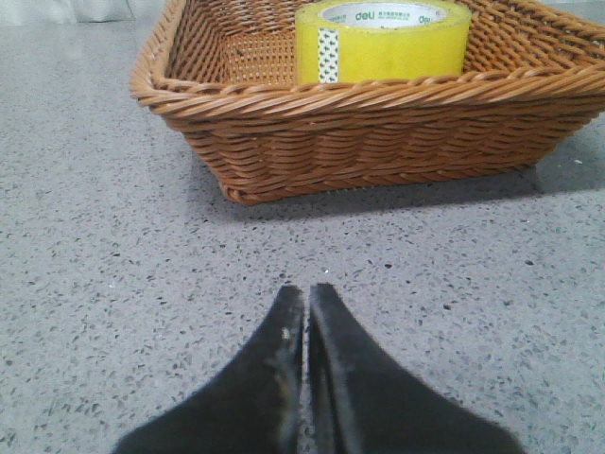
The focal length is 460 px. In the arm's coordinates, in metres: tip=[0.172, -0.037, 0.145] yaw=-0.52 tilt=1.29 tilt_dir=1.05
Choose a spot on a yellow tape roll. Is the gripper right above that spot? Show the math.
Yellow tape roll: pixel (357, 40)
Where the gripper would land: (297, 429)
Error right in the image ≈ 0.032 m
Error up in the image ≈ 0.192 m
Image right, in the arm's axes = (cos(yaw), sin(yaw)) = (cos(-0.52), sin(-0.52)) = (0.868, -0.497)
Image up, in the arm's axes = (-sin(yaw), cos(yaw)) = (0.497, 0.868)
Move = error right · image right + error up · image up = 0.032 · (0.868, -0.497) + 0.192 · (0.497, 0.868) = (0.123, 0.151) m
New position = tip + move = (0.172, -0.037) + (0.123, 0.151) = (0.295, 0.114) m
Length of the move = √(0.123² + 0.151²) = 0.195 m
Lined up (within 0.02 m)? 0.195 ≥ 0.02, so no
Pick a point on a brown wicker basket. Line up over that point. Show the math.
Brown wicker basket: pixel (213, 71)
Where the gripper would land: (297, 429)
Error right in the image ≈ -0.061 m
Error up in the image ≈ 0.252 m
Image right, in the arm's axes = (cos(yaw), sin(yaw)) = (cos(-0.52), sin(-0.52)) = (0.868, -0.497)
Image up, in the arm's axes = (-sin(yaw), cos(yaw)) = (0.497, 0.868)
Move = error right · image right + error up · image up = -0.061 · (0.868, -0.497) + 0.252 · (0.497, 0.868) = (0.072, 0.249) m
New position = tip + move = (0.172, -0.037) + (0.072, 0.249) = (0.244, 0.212) m
Length of the move = √(0.072² + 0.249²) = 0.259 m
Already lined up (within 0.02 m)? 0.259 ≥ 0.02, so no
